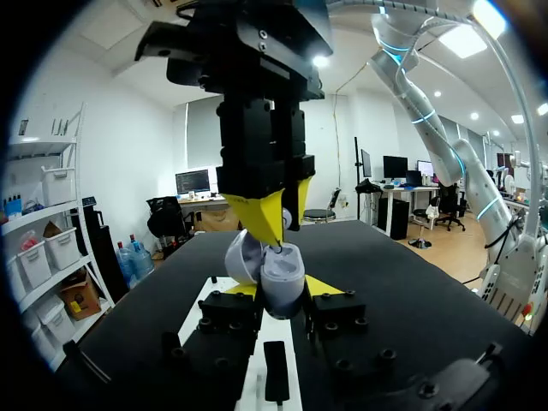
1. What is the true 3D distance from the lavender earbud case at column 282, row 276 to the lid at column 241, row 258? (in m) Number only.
0.024
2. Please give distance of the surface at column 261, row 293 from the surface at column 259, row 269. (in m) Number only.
0.015
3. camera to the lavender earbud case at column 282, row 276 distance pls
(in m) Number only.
0.091
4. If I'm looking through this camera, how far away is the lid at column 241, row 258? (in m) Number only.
0.095
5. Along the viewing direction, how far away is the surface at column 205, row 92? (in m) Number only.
2.359
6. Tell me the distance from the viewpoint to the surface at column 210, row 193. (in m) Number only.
2.548
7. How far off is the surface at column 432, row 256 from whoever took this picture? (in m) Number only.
1.375
